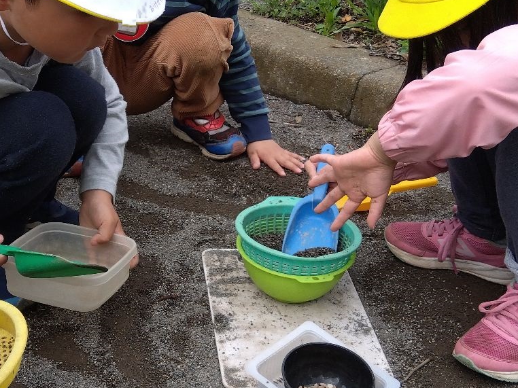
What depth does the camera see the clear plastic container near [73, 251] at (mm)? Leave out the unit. 1406
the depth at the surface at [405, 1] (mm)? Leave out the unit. 1204
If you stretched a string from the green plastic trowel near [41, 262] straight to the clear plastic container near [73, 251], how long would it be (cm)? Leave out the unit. 15.5
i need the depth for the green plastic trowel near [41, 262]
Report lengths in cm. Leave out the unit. 125.3
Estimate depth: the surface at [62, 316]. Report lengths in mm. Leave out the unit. 1370
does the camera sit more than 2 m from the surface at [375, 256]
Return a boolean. False
